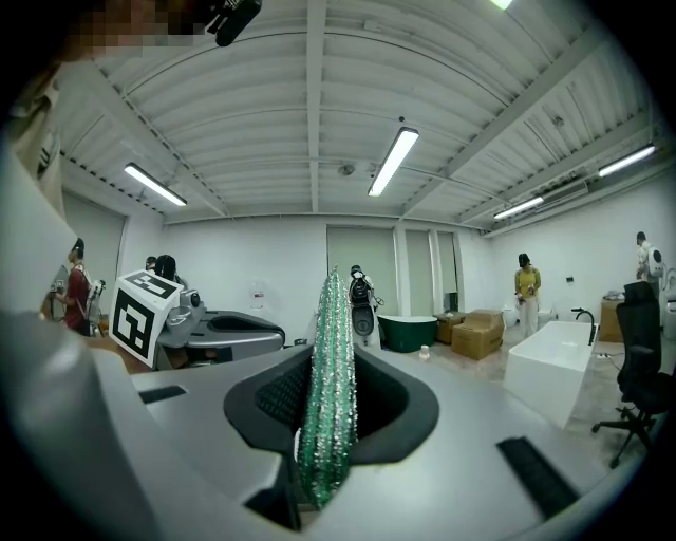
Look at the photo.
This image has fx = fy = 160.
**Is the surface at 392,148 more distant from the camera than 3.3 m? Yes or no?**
no

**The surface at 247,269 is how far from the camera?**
2.95 m

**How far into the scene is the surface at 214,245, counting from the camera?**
2.91 m

